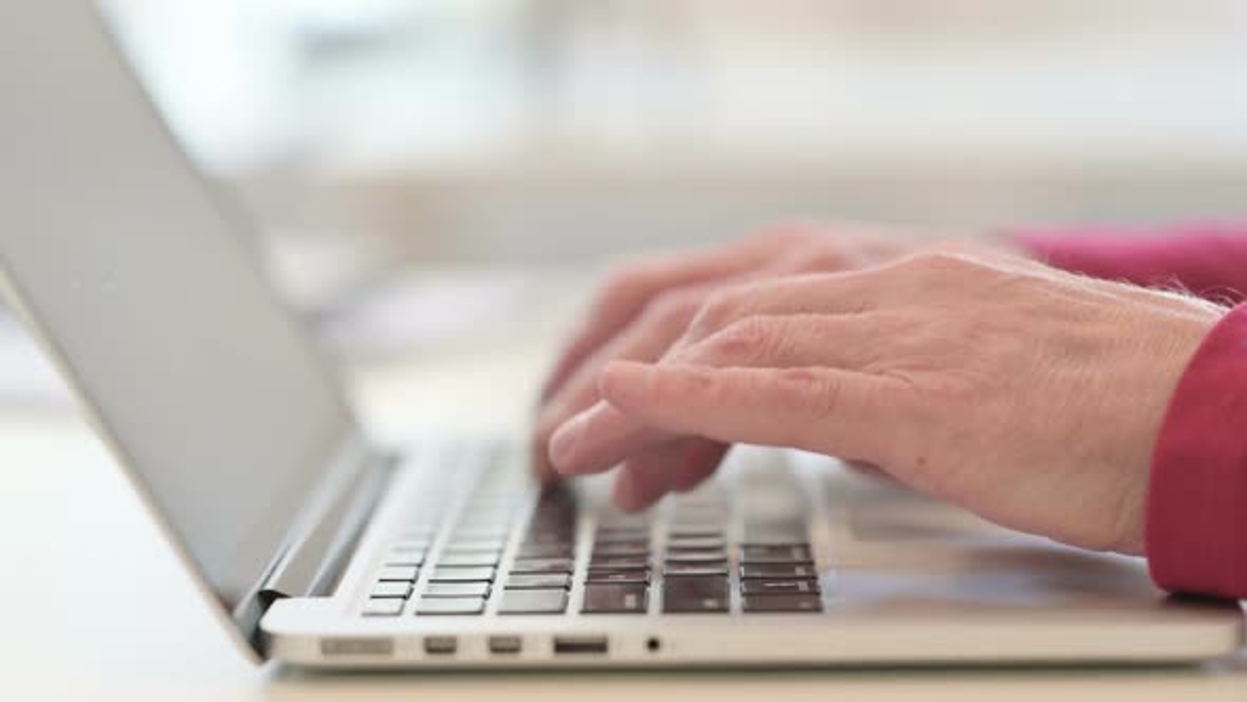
real distance the keyboard located at (599, 555) to the keyboard key located at (783, 603):
61 mm
real distance the point at (1131, 311) to the laptop hinge located at (328, 536):
203 mm
real distance the point at (34, 144) to the point at (1199, 487):
272 mm
viewer distance to the keyboard key located at (783, 603):
584 mm
